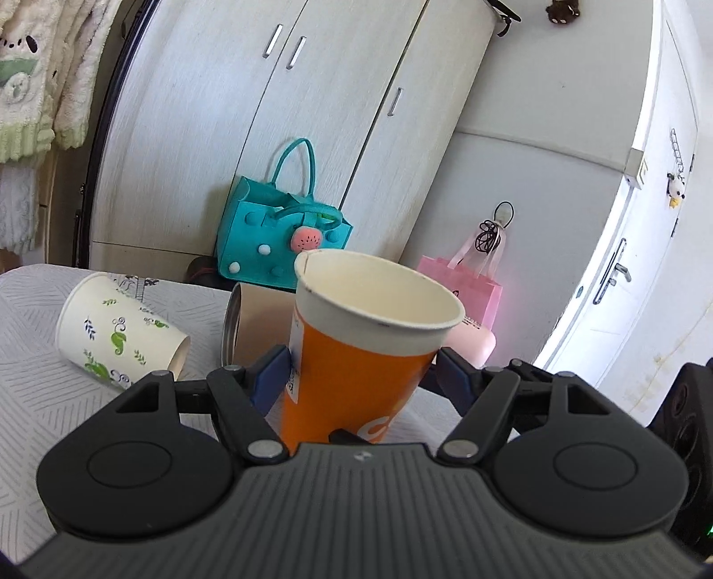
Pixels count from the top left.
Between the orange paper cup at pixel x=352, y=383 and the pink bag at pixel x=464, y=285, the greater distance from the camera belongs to the pink bag.
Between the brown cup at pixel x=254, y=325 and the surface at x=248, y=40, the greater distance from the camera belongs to the surface at x=248, y=40.
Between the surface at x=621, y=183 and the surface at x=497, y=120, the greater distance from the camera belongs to the surface at x=497, y=120.
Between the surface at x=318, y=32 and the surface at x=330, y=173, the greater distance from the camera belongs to the surface at x=330, y=173.
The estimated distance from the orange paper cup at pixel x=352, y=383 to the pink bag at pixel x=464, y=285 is 34 inches.
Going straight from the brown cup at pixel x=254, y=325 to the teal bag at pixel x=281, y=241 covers 21 inches.
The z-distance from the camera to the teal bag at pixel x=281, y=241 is 28 inches.
